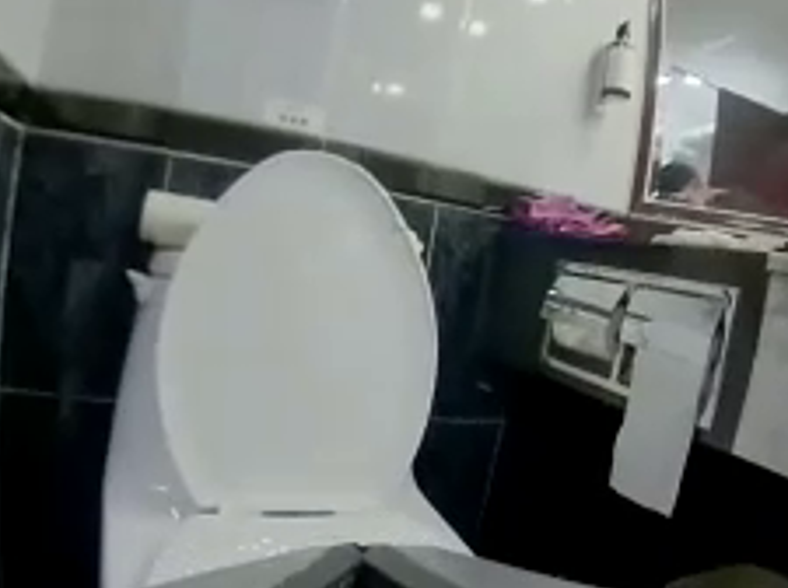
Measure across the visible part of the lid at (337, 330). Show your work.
Actual span ≈ 34.4 cm
Edge pixels: (162, 330), (436, 330)
Span in pixels = 436 − 162 = 274 px
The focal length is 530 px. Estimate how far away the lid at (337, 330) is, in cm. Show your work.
Depth = focal length × actual span / span in pixels = 530 × 34.4 / 274 = 66.5 cm
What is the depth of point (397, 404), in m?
0.68
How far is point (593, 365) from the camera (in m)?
0.72
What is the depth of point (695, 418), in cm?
54.3
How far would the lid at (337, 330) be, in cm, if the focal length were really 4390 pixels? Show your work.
Depth = focal length × actual span / span in pixels = 4390 × 34.4 / 274 = 551.2 cm
